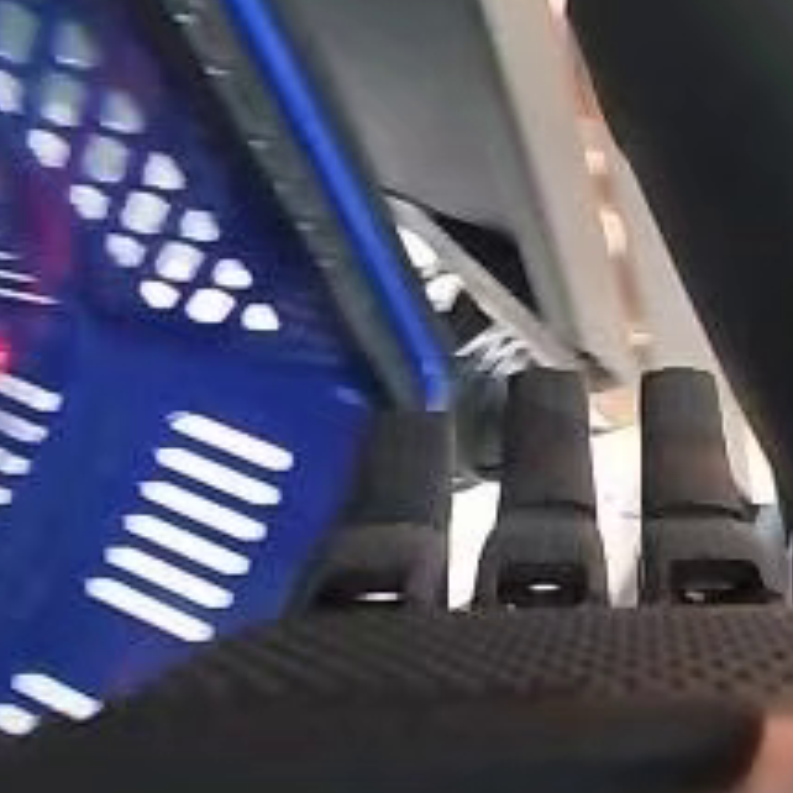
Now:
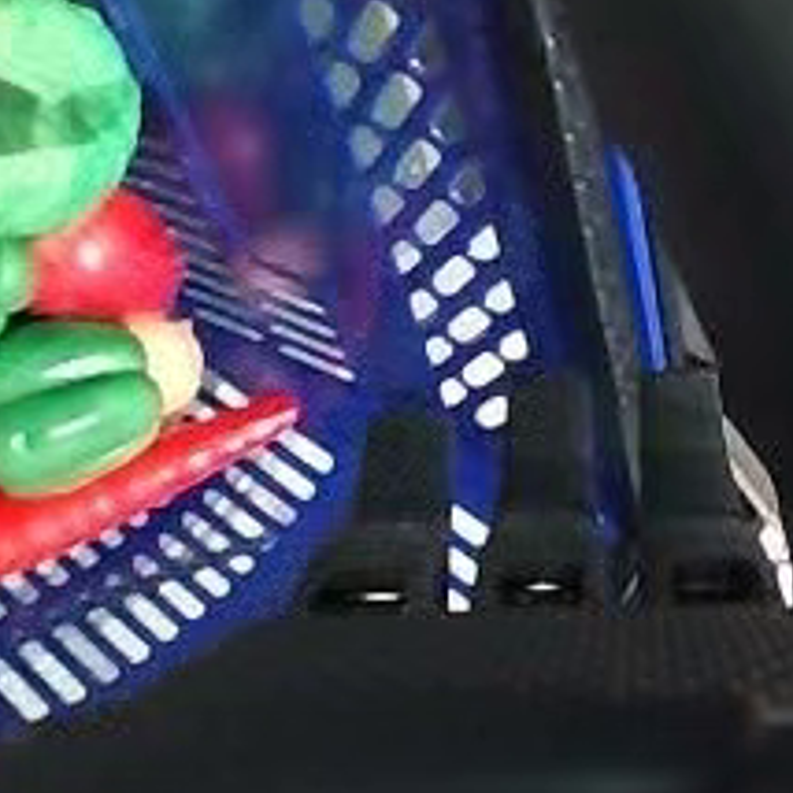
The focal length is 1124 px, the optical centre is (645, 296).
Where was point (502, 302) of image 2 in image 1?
[168, 177]
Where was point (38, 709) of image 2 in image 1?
out of view
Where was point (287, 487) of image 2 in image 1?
[11, 435]
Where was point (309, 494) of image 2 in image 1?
[40, 438]
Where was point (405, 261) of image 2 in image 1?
[52, 153]
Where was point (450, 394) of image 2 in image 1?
[157, 295]
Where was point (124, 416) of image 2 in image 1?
out of view
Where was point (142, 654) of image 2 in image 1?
out of view
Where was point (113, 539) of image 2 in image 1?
out of view
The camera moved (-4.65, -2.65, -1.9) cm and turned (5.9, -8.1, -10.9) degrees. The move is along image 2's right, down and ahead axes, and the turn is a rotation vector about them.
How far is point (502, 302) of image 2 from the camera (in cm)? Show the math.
In image 1: (168, 177)
Lens distortion: small
Corrected for the turn = (168, 177) rotated by (-5.9, 8.1, 10.9) degrees = (367, 227)
Parallax in x = 367 - 502 = -135 px
Pixels from centre = 367 - 645 = -278 px
Depth = (focal length * move right - pixels from centre * move ahead) / parallax = (1124 * (-4.65) - (-278) * (-1.9)) / (-135) = (-5226.6 - 528.2) / (-135) = -5754.8 / (-135) = 42.6 cm
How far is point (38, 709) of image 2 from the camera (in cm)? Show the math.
In image 1: out of view, so can't triangulate
Depth by eye: about 47.0 cm
